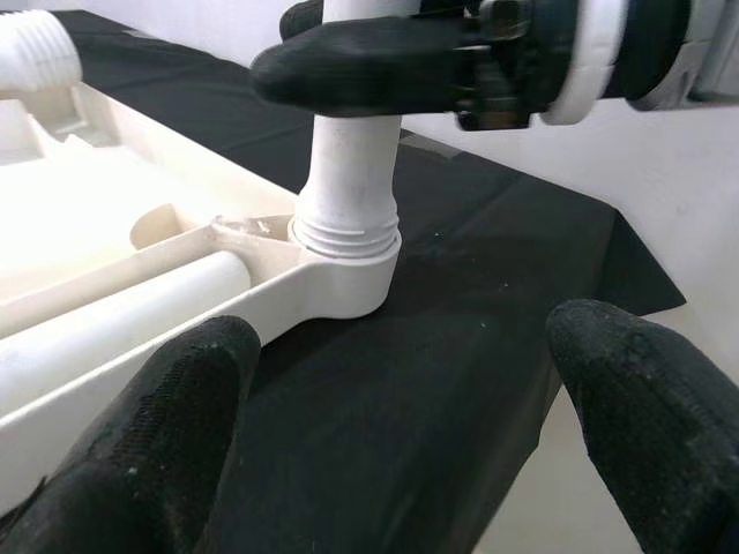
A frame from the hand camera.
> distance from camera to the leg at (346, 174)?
7.7 inches.
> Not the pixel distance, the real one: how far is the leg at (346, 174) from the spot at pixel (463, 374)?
4.2 inches.
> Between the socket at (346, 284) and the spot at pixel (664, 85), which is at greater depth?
The socket at (346, 284).
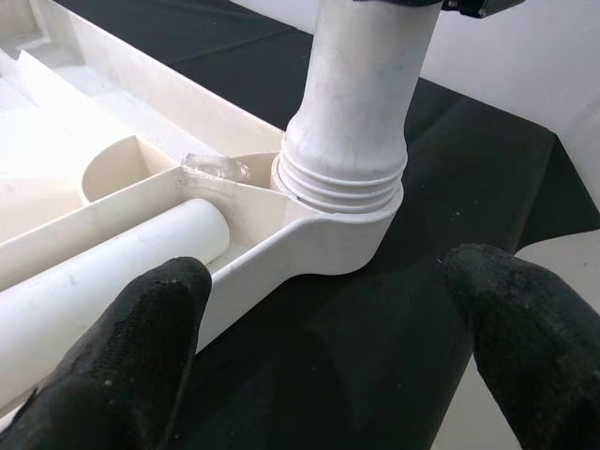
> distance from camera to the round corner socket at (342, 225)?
6.4 inches.
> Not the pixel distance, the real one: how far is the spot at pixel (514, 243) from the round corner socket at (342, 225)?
5.3 inches.
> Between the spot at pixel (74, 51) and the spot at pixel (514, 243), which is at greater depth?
The spot at pixel (74, 51).
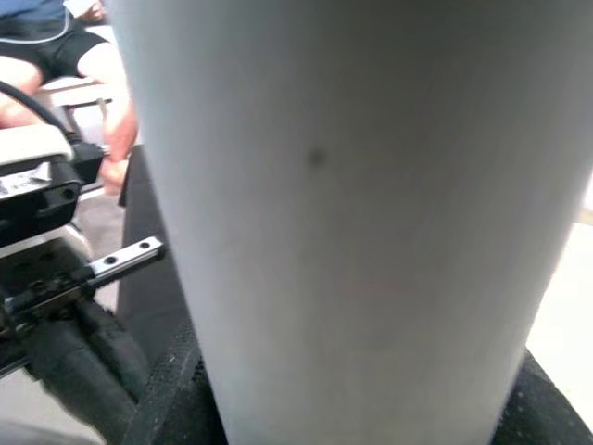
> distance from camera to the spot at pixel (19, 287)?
6.4 inches.
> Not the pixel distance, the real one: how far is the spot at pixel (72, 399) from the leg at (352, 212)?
6.3 inches.
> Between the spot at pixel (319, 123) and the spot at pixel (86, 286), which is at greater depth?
The spot at pixel (86, 286).
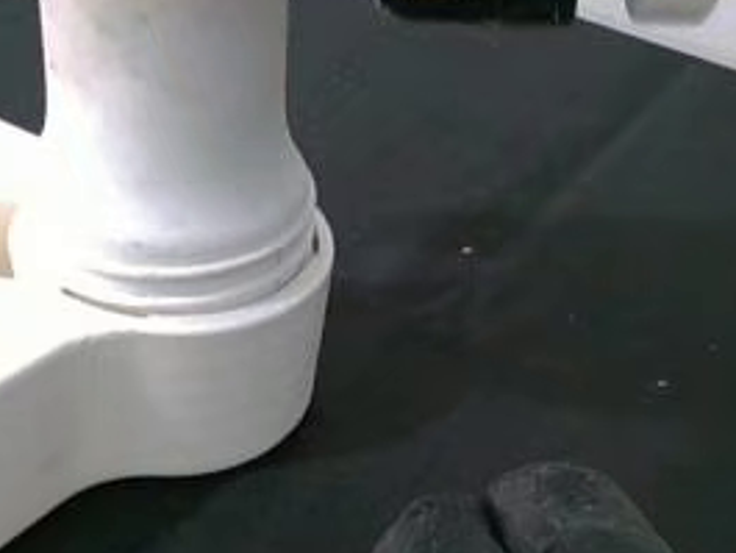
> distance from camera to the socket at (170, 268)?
7.7 inches.
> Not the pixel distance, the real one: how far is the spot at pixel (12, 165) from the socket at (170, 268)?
1.6 inches.
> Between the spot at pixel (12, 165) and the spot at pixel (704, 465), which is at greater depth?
The spot at pixel (704, 465).
